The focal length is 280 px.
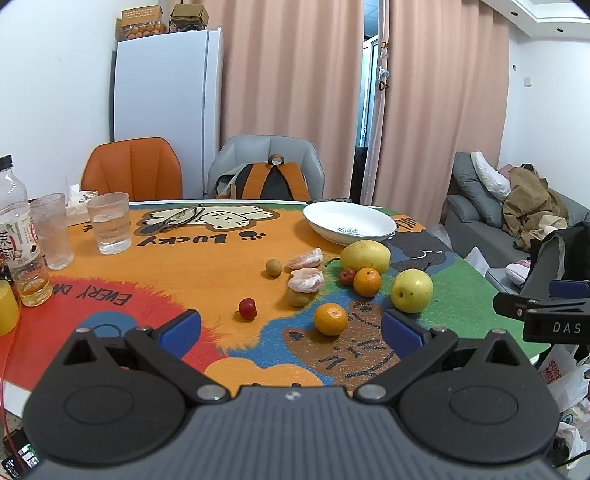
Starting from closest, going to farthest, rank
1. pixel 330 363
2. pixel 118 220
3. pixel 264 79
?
pixel 330 363 → pixel 118 220 → pixel 264 79

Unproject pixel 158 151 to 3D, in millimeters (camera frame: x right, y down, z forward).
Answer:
(-600, -426, 1081)

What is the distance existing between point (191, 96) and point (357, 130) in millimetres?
1158

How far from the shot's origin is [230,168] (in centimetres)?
105.3

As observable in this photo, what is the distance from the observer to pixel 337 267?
45.5cm

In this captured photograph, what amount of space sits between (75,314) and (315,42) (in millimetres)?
1860

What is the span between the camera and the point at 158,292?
1.155 feet

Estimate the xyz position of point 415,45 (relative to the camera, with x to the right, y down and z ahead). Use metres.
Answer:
(0.882, -1.429, 1.413)

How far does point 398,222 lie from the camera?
694 mm

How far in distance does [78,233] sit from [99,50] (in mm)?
970

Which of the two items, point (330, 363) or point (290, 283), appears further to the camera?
point (290, 283)

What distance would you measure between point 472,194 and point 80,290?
2378mm

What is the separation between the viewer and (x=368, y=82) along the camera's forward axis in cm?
162.6

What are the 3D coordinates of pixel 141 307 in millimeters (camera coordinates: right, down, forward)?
(-199, 80, 321)

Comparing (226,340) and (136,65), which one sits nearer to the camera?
(226,340)

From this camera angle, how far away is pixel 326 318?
297 millimetres

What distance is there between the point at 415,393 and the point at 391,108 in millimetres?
1957

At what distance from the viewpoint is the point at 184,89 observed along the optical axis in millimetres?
1055

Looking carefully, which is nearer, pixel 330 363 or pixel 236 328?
pixel 330 363

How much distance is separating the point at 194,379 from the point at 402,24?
85.97 inches

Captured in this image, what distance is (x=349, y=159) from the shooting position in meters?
1.748

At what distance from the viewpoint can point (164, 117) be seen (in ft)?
3.571

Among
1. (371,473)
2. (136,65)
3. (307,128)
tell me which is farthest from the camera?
(307,128)
